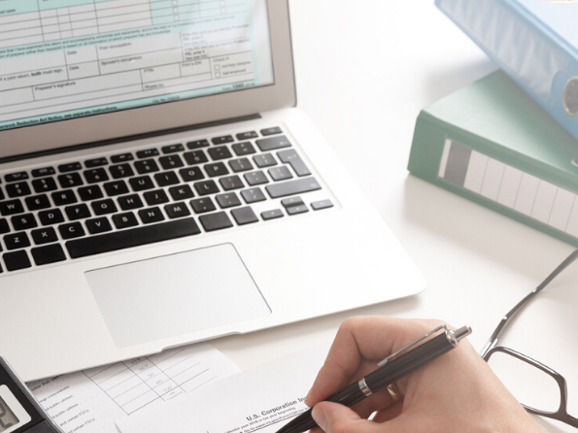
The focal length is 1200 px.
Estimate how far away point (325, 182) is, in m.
0.848
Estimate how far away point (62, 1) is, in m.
0.829
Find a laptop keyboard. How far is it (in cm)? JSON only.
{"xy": [119, 203], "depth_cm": 82.5}
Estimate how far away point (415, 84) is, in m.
0.984
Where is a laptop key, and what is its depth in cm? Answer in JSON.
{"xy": [132, 238], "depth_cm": 79.9}
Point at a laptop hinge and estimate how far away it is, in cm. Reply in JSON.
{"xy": [85, 146], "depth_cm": 87.1}
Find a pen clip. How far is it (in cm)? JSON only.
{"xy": [447, 333], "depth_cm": 65.8}
